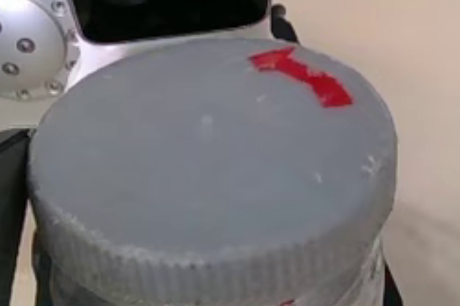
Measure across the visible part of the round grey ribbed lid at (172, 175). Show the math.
Actual span ≈ 4.4 cm
Edges: (30, 175), (394, 175)
Span in the image = 394 - 30 = 364 px
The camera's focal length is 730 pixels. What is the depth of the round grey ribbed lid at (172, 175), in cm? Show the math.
Distance = focal length · actual span / span in the image = 730 · 4.4 / 364 = 8.8 cm
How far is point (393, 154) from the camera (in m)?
0.089
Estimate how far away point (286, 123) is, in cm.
9.2
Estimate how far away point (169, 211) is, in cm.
8.1
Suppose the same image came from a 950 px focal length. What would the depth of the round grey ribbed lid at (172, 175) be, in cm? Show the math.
Distance = focal length · actual span / span in the image = 950 · 4.4 / 364 = 11.5 cm
